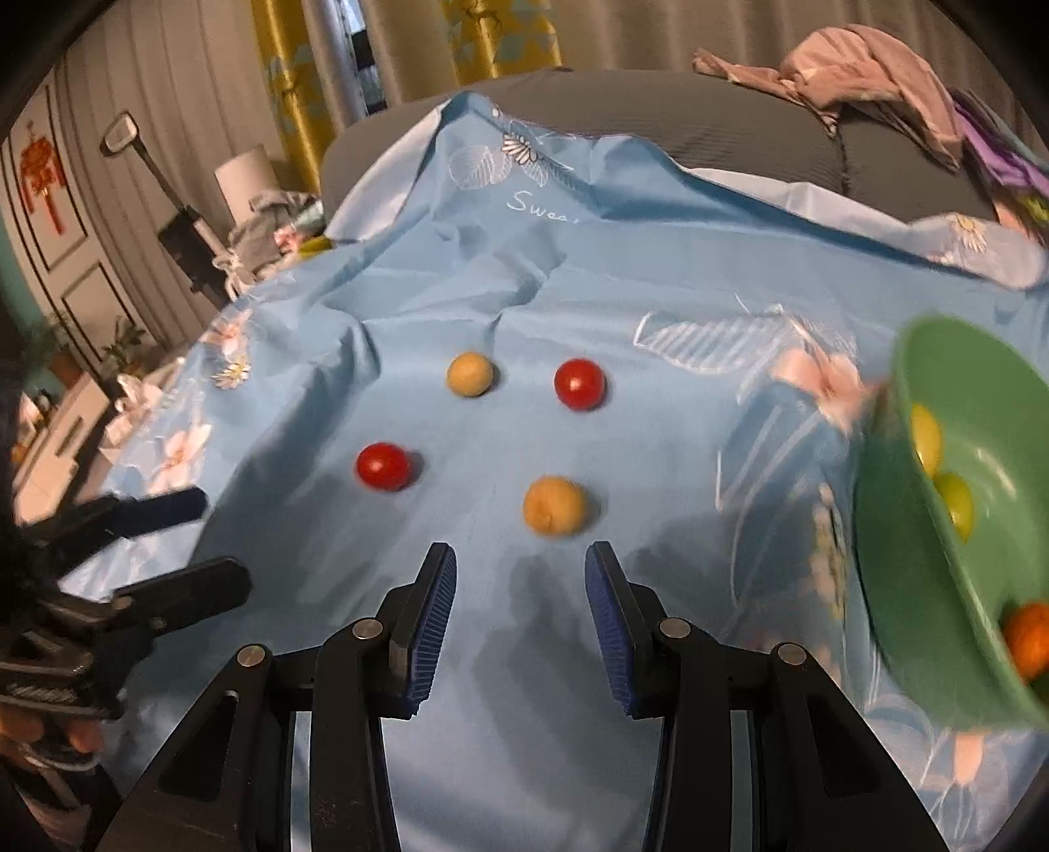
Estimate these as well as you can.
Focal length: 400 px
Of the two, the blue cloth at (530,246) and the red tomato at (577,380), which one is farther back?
The blue cloth
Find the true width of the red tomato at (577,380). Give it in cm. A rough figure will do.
Approximately 3 centimetres
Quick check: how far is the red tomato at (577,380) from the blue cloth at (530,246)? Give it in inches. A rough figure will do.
Approximately 7 inches
